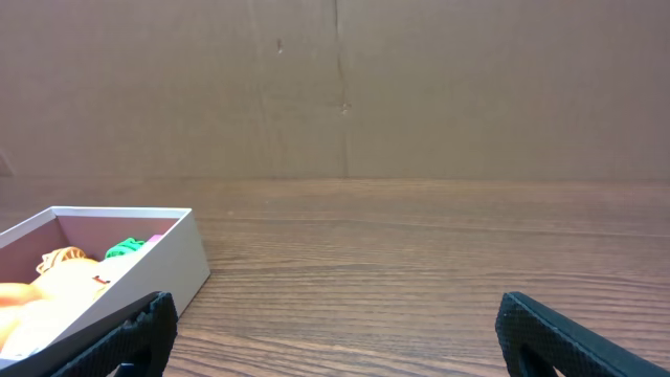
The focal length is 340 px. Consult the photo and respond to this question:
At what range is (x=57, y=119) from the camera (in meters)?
0.713

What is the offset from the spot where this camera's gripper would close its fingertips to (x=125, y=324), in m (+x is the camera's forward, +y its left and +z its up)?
(-0.021, 0.045, 0.005)

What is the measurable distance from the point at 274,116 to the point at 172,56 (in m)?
0.211

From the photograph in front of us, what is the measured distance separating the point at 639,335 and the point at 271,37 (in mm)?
587

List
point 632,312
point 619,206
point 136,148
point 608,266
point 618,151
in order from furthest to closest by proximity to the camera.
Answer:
point 136,148 > point 618,151 > point 619,206 > point 608,266 > point 632,312

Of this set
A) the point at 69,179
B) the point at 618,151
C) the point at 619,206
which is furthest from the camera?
the point at 69,179

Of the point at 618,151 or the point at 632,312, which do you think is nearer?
the point at 632,312

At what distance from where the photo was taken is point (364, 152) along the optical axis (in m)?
0.612

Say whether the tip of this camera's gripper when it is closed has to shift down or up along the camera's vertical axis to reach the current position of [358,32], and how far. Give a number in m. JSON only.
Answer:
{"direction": "up", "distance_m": 0.275}

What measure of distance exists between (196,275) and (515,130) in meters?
0.514

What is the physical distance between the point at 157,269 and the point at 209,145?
0.392 m

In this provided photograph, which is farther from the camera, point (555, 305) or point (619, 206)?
point (619, 206)

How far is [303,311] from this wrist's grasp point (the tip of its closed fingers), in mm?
274

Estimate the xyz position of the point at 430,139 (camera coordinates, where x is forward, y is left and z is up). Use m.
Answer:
(0.579, -0.168, 0.081)

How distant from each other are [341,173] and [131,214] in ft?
1.164

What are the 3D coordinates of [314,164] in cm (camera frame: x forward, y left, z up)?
(64.1, 3.3, 4.2)

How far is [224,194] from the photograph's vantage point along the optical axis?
62.9 cm

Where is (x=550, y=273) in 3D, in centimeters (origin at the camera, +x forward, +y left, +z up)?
(37.3, -24.1, -9.6)

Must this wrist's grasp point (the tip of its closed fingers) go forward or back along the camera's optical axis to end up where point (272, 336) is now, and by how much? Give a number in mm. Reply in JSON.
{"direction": "forward", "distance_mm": 229}

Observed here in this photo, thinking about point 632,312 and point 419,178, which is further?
point 419,178

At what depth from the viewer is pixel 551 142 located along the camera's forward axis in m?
0.542

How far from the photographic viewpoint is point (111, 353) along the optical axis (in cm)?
6.9

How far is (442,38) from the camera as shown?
508mm

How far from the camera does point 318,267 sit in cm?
41.3

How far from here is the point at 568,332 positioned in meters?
0.069

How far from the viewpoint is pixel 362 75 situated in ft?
1.822

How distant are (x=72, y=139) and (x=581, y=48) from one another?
954 millimetres
